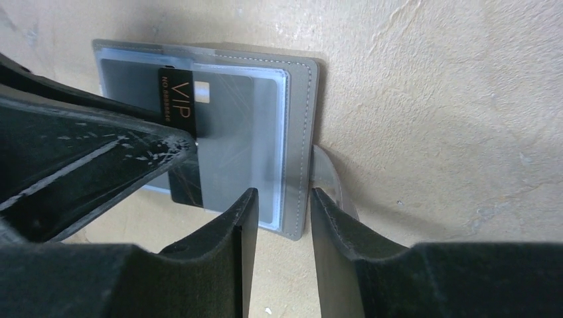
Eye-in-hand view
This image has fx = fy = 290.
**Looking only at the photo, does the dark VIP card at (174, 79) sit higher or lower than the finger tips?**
Higher.

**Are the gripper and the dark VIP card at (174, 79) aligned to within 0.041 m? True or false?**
False.

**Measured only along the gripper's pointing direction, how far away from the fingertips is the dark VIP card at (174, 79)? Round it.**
Roughly 0.05 m.

